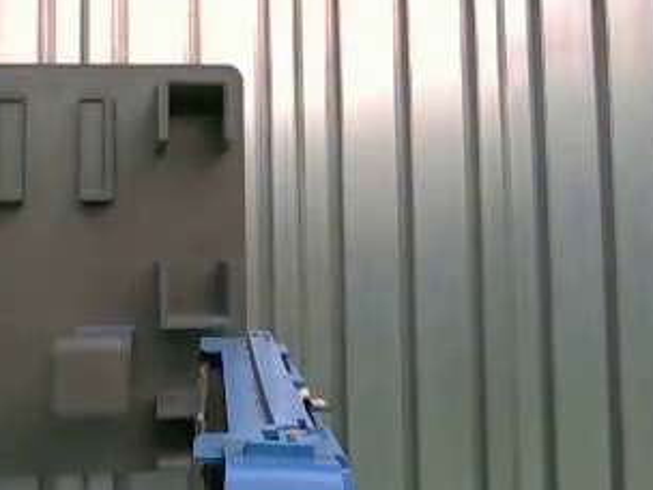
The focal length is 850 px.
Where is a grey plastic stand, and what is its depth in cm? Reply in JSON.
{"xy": [52, 211], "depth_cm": 44.6}
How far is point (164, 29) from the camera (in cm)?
46.9
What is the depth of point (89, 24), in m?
0.47
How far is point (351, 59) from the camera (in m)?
0.48
